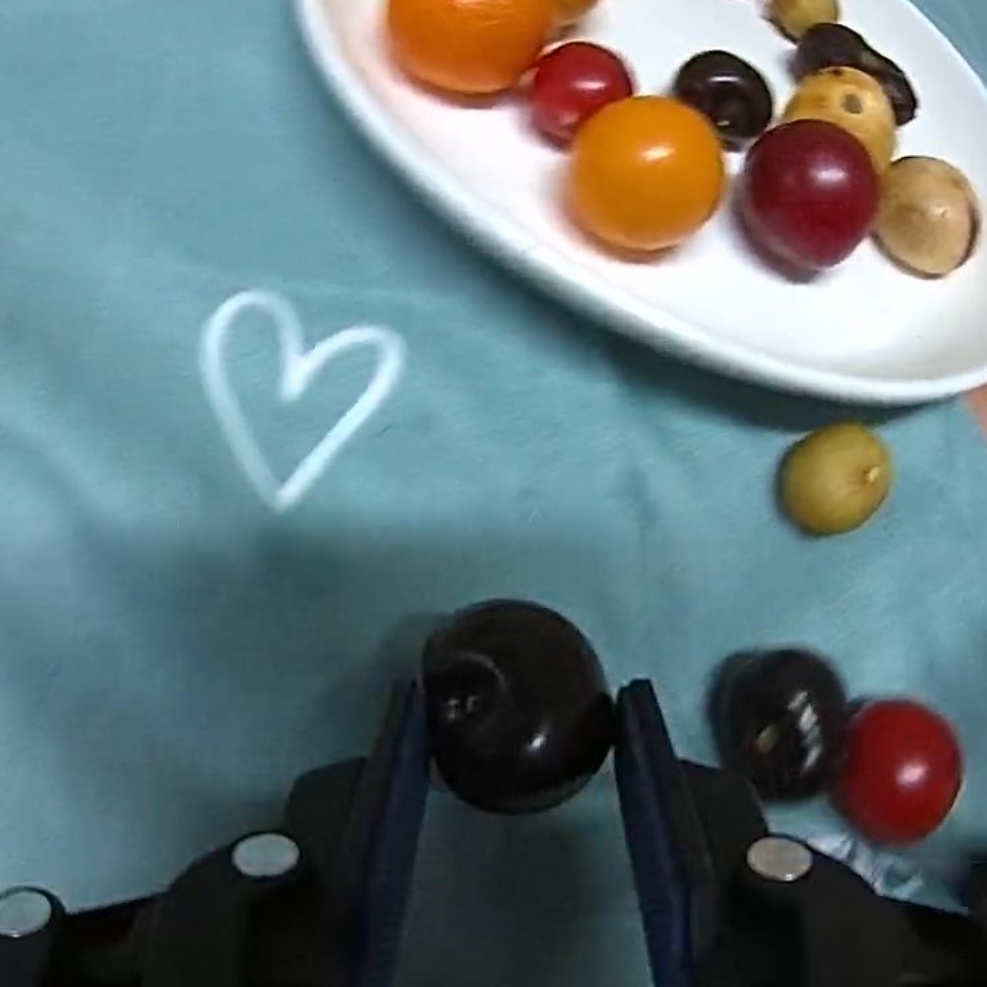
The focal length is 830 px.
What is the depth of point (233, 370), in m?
0.17
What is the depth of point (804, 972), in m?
0.06
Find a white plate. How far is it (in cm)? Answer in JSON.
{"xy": [864, 334], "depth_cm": 21.7}
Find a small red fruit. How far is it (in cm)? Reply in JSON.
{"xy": [573, 81], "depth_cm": 19.1}
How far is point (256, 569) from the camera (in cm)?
15.2
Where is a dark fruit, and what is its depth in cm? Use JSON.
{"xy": [521, 715], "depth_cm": 11.3}
